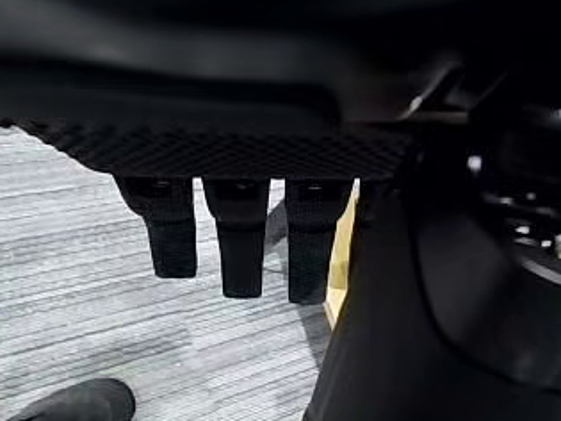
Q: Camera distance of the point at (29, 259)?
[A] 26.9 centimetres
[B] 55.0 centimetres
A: [B] 55.0 centimetres
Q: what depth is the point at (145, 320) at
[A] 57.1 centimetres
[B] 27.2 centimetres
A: [A] 57.1 centimetres
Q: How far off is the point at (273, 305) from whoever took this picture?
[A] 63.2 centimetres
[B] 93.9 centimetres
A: [A] 63.2 centimetres
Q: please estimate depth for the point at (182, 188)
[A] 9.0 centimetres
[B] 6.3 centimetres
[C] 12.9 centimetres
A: [C] 12.9 centimetres
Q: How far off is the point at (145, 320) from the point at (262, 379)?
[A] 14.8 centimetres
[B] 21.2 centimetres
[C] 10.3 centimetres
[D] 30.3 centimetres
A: [A] 14.8 centimetres
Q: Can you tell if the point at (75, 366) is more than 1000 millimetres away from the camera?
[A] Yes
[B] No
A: [B] No
